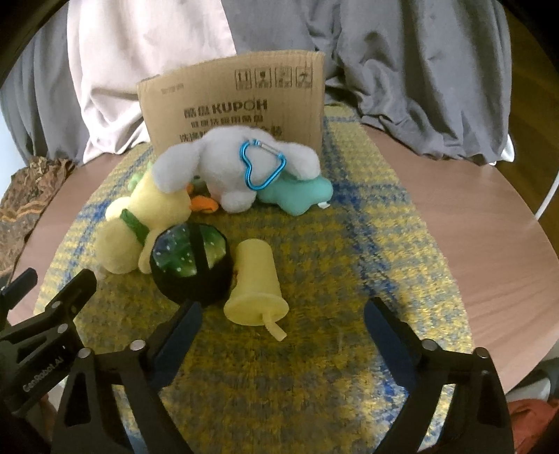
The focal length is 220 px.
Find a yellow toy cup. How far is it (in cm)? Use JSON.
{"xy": [257, 283], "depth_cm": 13.1}
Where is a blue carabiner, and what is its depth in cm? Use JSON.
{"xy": [249, 174], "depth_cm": 16.9}
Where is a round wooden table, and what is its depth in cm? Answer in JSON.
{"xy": [454, 216], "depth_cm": 22.1}
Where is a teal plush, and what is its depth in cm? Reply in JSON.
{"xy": [300, 195], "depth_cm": 20.7}
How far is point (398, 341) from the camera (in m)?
0.068
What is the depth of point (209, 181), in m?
0.181
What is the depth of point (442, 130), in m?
0.292
